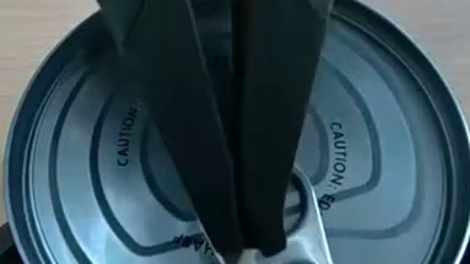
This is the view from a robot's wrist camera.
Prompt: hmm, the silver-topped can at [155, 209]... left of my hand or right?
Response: left

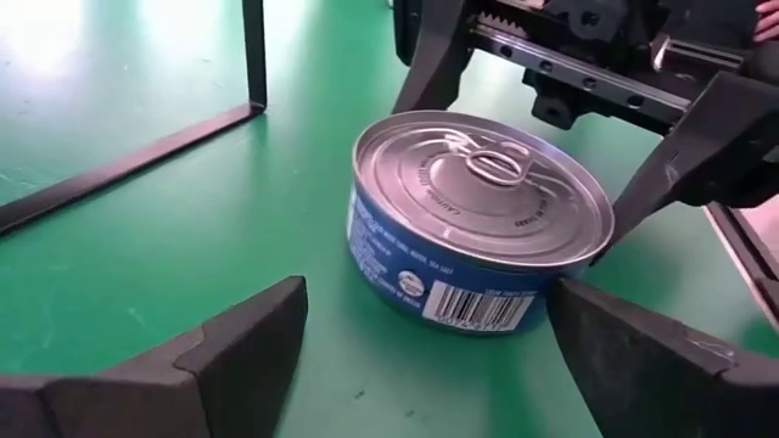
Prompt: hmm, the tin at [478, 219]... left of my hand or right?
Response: right

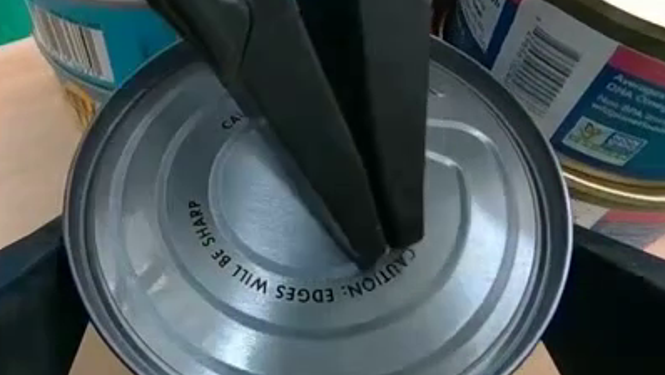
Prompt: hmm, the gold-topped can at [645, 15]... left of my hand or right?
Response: right

